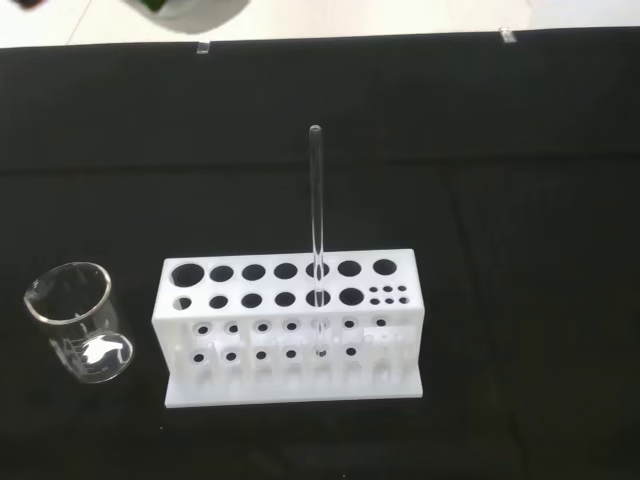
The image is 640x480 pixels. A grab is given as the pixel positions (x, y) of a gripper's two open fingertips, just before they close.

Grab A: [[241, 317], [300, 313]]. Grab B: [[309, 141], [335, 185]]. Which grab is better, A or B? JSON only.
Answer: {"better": "B", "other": "too_narrow"}

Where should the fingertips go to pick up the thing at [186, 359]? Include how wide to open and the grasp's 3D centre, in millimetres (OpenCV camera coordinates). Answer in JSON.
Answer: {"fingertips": [[303, 178], [307, 150]], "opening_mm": 34, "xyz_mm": [-13, -57, 448]}

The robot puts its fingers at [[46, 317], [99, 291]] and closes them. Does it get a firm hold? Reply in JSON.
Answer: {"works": false, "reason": "too_narrow"}

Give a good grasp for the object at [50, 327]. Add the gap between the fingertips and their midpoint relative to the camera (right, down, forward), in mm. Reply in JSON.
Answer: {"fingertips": [[26, 336], [128, 291]], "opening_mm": 90, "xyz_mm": [-214, 64, 540]}

